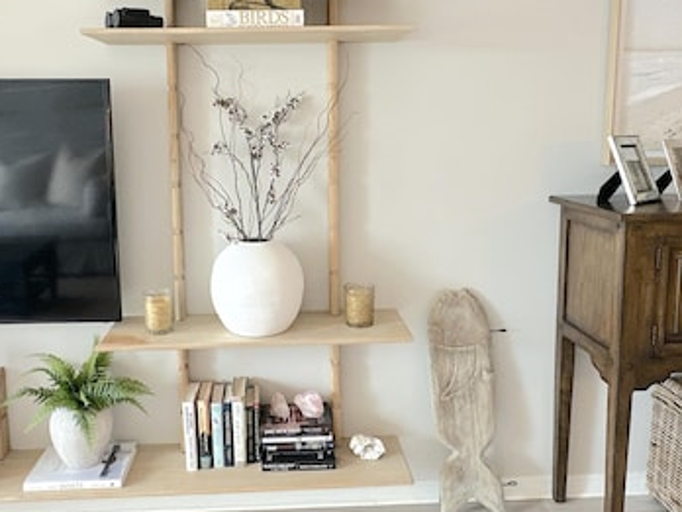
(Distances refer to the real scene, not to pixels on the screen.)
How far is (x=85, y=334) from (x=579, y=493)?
175cm

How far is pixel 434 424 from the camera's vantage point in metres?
2.31

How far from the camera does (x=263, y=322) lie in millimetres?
1907

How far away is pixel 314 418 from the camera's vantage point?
212 cm

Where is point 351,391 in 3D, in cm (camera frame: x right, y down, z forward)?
(3, 45, 226)

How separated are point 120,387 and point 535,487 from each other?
143 centimetres

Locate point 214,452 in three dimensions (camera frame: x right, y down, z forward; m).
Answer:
(-0.39, 0.60, 2.06)

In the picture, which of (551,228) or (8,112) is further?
(551,228)

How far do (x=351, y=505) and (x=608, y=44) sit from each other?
172 centimetres

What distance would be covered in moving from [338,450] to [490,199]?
0.95 meters

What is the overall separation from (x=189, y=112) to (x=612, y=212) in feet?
4.15

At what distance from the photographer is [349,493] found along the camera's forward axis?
229 centimetres

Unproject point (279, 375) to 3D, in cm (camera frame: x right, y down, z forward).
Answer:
(-21, 39, 223)

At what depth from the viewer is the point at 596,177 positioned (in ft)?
7.21

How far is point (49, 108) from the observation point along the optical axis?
6.02 feet

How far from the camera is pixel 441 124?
212cm

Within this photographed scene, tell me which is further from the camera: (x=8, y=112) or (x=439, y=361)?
(x=439, y=361)

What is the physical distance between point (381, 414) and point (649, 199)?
108cm

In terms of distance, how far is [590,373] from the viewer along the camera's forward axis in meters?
2.32

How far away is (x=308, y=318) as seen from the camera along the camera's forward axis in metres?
2.11
